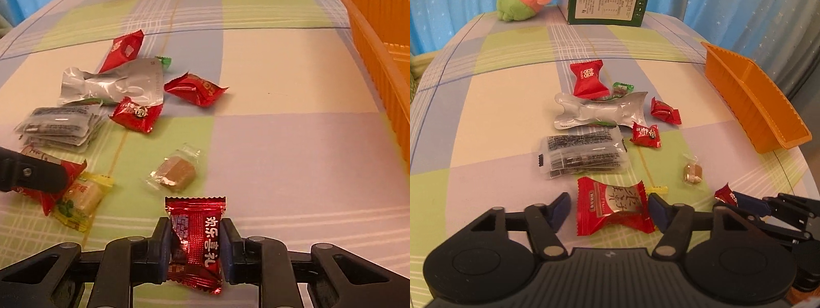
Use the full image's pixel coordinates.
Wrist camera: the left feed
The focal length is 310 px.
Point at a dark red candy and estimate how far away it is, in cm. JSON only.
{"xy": [196, 244], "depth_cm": 13.8}
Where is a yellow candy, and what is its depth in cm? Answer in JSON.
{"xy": [83, 196], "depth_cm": 19.7}
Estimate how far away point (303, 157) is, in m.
0.214
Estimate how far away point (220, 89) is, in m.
0.271
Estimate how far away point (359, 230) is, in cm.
16.7
